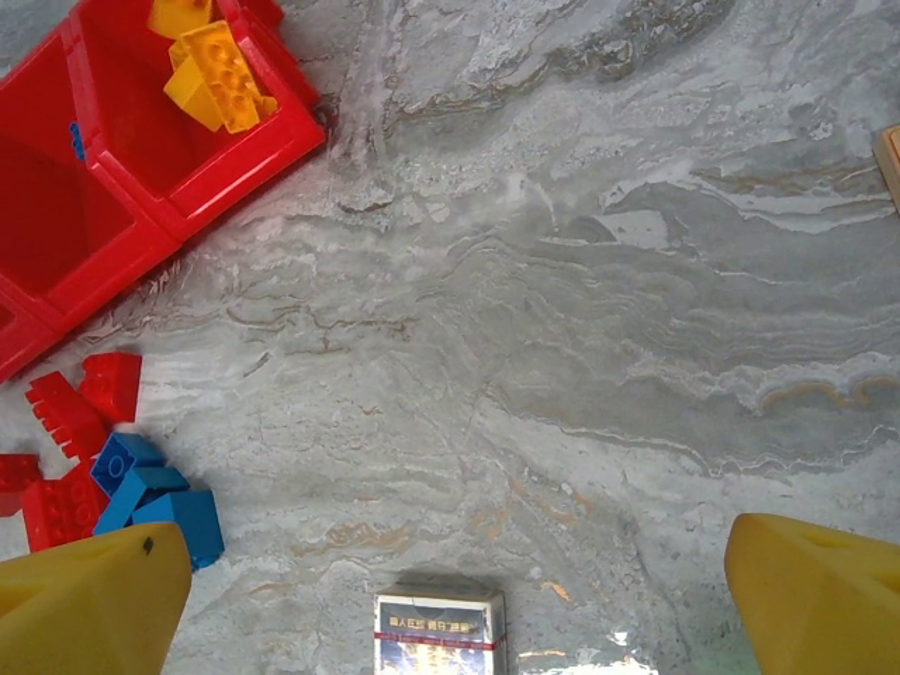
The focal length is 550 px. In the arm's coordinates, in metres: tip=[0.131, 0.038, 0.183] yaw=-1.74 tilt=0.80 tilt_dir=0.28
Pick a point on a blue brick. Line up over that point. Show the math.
Blue brick: pixel (127, 450)
Going straight down, the gripper lands at: (613, 504)
Offset right in the picture ≈ -0.294 m
Offset up in the picture ≈ 0.034 m
Picture right, in the arm's axes = (cos(yaw), sin(yaw)) = (cos(-1.74), sin(-1.74)) = (-0.168, -0.986)
Picture up, in the arm's axes = (-sin(yaw), cos(yaw)) = (0.986, -0.168)
Move = offset right × picture right + offset up × picture up = -0.294 × (-0.168, -0.986) + 0.034 × (0.986, -0.168) = (0.083, 0.284) m
Target = tip + move = (0.131, 0.038) + (0.083, 0.284) = (0.214, 0.322) m
Distance to move = √(0.083² + 0.284²) = 0.296 m
Lined up to begin with (within 0.02 m)? 0.296 ≥ 0.02, so no
